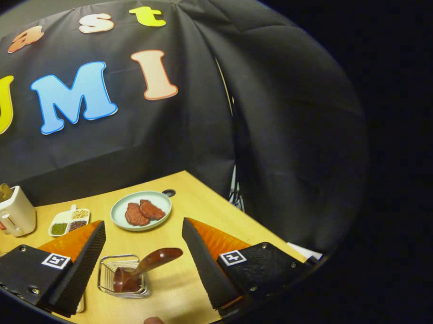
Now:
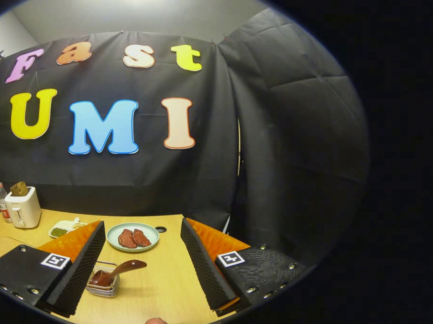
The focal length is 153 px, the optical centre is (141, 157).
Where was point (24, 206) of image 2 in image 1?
[13, 210]
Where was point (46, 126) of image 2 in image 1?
[10, 115]
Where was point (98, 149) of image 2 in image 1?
[73, 120]
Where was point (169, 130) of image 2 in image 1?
[146, 82]
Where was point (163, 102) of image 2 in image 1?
[133, 56]
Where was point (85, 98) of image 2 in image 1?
[45, 73]
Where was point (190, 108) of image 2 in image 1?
[164, 58]
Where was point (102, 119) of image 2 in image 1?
[69, 87]
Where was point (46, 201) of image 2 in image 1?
[36, 198]
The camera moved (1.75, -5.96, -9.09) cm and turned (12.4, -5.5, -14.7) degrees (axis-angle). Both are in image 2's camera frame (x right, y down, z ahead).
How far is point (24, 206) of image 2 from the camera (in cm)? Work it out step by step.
Same point in image 1: (13, 210)
Lens distortion: too large to triangulate
Estimated depth ≈ 45.9 cm
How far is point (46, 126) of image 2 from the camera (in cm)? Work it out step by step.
Same point in image 1: (10, 115)
Lens distortion: too large to triangulate
Estimated depth ≈ 65.8 cm
